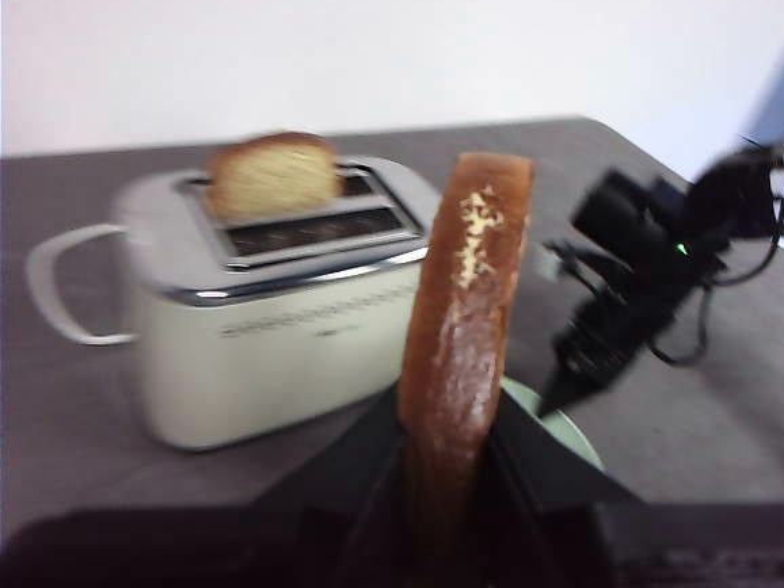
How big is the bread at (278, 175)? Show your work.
Actual span ≈ 9.8 cm
Edges: (207, 189), (335, 164)
Span in the image = √((335 − 207)² + (189 − 164)²) = 130 px
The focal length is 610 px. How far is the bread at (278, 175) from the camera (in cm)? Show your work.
Distance = focal length × actual span / span in the image = 610 × 9.8 / 130 = 46.0 cm
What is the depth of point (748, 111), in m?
1.544
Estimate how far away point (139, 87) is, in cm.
77.7
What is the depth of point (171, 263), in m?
0.406
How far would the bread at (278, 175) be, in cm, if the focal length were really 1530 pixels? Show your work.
Distance = focal length × actual span / span in the image = 1530 × 9.8 / 130 = 115.3 cm
